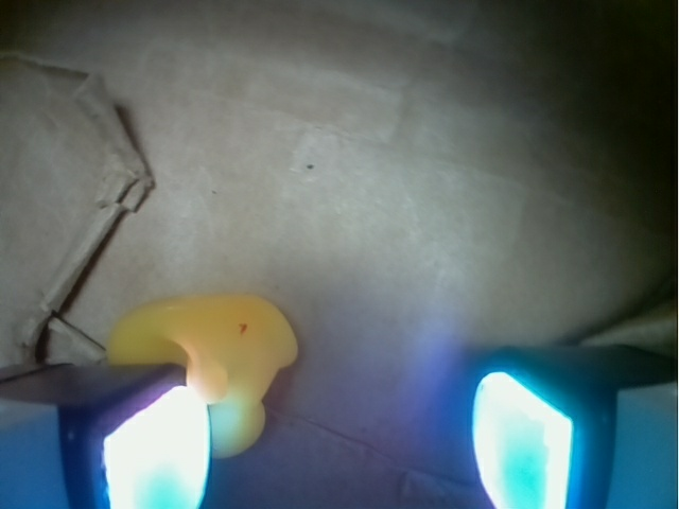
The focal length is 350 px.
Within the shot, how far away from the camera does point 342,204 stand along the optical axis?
84 millimetres

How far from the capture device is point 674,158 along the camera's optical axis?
7.6 cm

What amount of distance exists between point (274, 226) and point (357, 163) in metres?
0.025

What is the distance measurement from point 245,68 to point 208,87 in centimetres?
1.1

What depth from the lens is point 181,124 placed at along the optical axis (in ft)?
0.286

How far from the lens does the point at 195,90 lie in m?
0.087

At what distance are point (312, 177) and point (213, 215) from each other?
26 millimetres

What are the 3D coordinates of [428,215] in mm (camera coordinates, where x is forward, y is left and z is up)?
(84, -25, 11)

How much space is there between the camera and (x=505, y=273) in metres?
0.081

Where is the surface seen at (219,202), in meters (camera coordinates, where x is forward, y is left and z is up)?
(0.086, 0.026, 0.014)

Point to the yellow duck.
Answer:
[211,350]

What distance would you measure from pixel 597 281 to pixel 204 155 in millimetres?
100

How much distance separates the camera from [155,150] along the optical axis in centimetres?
8.7

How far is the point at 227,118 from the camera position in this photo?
8.6 cm

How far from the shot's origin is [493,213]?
8.3 centimetres
